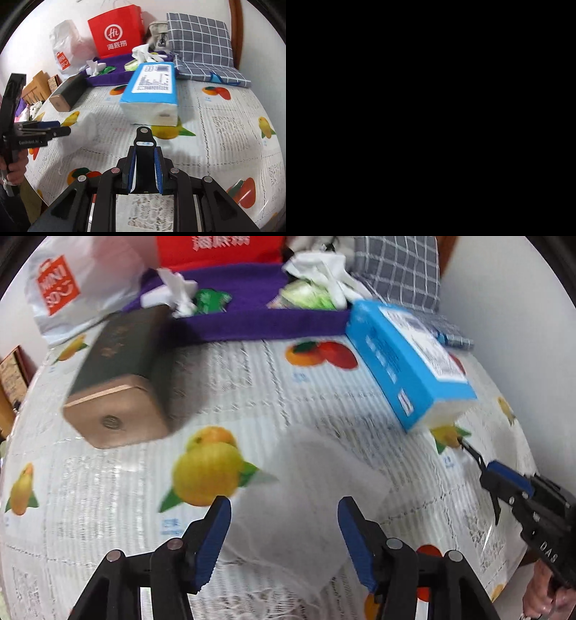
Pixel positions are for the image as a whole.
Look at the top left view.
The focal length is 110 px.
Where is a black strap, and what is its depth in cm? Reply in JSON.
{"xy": [144, 139], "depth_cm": 13.4}
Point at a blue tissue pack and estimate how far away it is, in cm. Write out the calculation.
Location: (152, 93)
Edges: (121, 95), (176, 93)
Apparent size = sqrt((176 - 121)^2 + (95 - 93)^2) = 55 px
Real size: about 8.7 cm
Depth = focal length * real size / apparent size = 110 * 8.7 / 55 = 17.4 cm
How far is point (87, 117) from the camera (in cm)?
24.0
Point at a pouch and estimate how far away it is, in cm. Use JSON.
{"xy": [89, 125], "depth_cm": 22.2}
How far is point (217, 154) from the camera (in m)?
0.140
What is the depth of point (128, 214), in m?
0.105
